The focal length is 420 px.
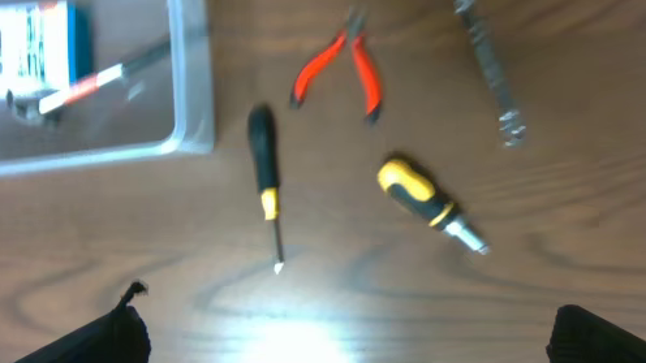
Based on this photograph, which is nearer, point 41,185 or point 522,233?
point 522,233

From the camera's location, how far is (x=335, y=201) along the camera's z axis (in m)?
0.39

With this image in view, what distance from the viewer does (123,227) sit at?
415 millimetres

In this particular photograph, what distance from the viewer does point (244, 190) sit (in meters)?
0.40

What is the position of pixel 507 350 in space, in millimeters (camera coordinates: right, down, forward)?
(165, 152, 367)

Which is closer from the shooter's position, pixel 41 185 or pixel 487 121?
pixel 487 121

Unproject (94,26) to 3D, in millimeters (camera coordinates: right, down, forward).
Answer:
(-225, -153, 427)

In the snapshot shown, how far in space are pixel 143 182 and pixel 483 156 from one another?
322 millimetres

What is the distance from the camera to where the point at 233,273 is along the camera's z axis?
0.40 m

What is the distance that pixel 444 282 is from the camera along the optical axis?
0.38 metres

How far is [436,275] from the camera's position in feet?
1.24

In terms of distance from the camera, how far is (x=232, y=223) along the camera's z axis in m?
0.40

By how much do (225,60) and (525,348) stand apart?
38.4cm

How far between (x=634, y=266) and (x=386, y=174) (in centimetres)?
23.7

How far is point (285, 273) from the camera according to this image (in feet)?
1.29

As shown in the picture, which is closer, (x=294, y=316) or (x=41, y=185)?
(x=294, y=316)

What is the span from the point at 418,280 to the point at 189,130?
237 mm

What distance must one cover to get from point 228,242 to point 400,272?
0.533ft

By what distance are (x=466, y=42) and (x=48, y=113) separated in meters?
0.41

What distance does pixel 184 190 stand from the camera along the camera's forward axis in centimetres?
41.0

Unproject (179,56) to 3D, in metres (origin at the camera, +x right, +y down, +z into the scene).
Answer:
(-0.105, -0.091, 0.315)
